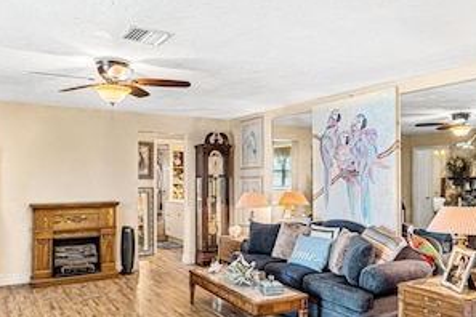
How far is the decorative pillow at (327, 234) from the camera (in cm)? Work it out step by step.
Opposite edges: (310, 231), (339, 234)
True span ≈ 32.2 cm
Span in pixels = √((339 − 310)² + (234 − 231)²) = 29 px
Focal length ≈ 440 px
Distance from the camera = focal length × true span / span in pixels = 440 × 32.2 / 29 = 488.6 cm
